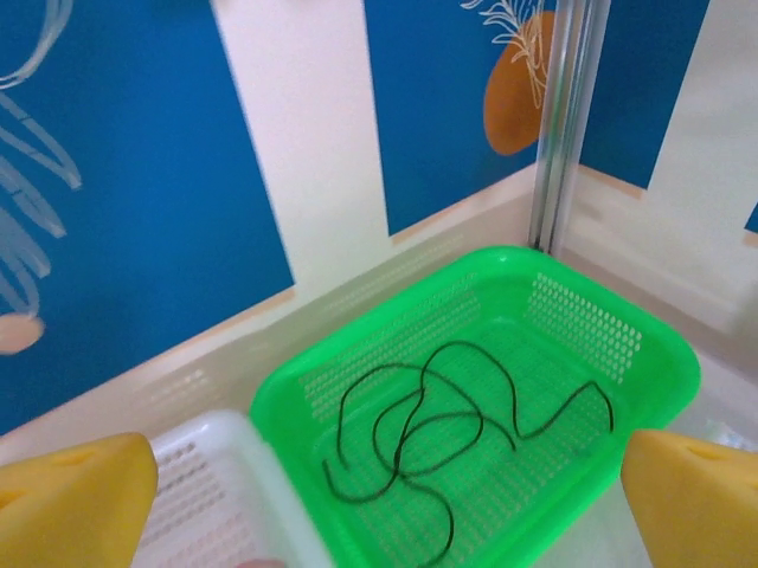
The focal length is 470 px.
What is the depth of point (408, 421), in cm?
48.4
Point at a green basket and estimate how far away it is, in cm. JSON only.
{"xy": [506, 324], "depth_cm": 58.4}
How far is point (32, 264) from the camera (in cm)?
33.8
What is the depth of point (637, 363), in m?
0.469
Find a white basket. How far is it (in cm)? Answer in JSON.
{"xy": [227, 508], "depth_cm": 44.2}
